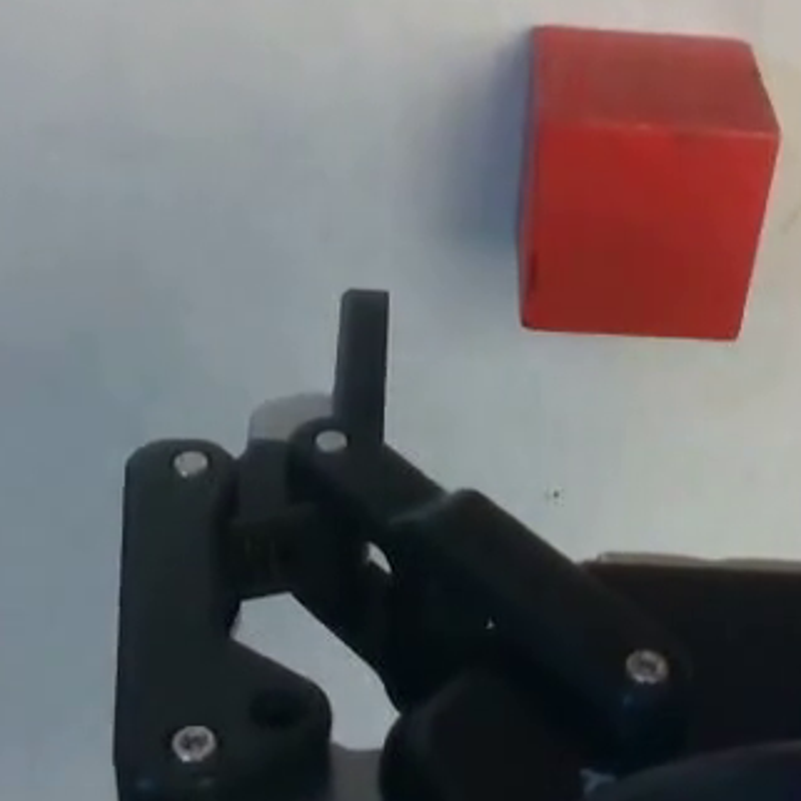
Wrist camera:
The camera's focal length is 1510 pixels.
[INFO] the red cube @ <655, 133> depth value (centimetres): 31
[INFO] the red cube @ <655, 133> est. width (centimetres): 5
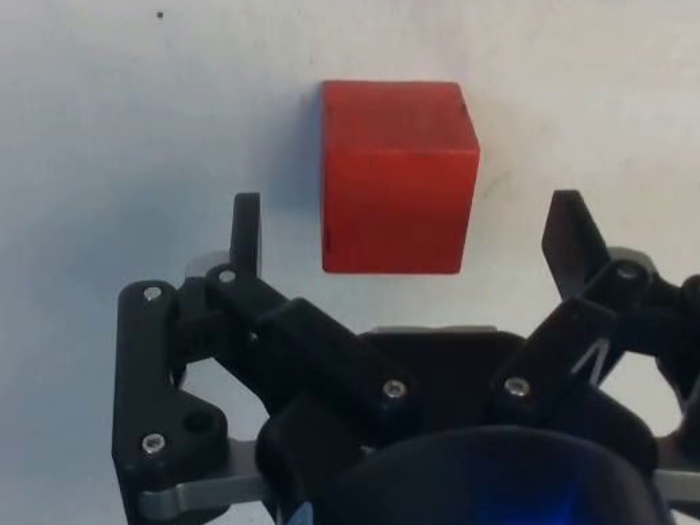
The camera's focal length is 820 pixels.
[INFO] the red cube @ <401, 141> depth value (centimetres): 27
